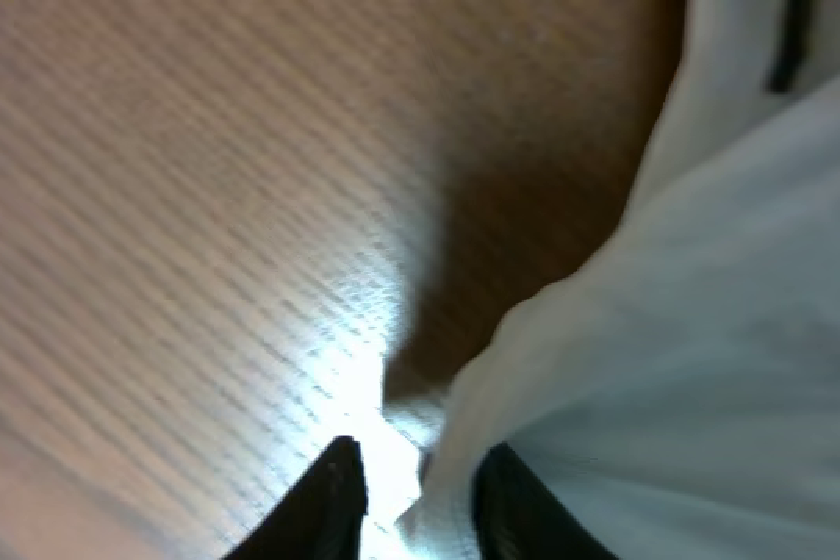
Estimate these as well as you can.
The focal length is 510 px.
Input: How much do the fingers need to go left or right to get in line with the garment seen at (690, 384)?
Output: 0.051 meters right
